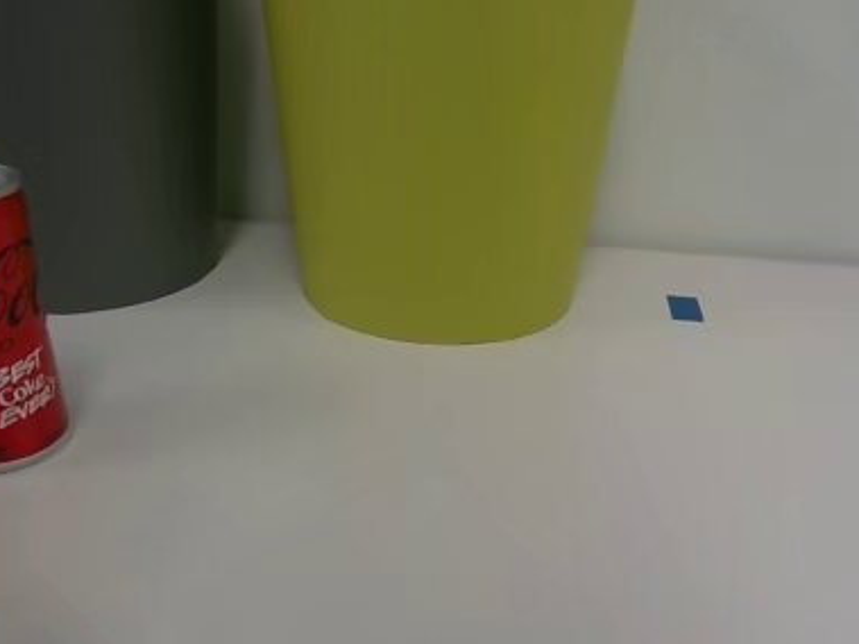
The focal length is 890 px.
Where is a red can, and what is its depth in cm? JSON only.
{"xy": [10, 318], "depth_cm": 31.0}
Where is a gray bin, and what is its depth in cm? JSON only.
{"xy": [87, 46], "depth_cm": 39.5}
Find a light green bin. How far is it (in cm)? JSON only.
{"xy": [440, 78], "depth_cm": 38.3}
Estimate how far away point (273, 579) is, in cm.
29.6
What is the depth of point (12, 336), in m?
0.313
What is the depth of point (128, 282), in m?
0.464
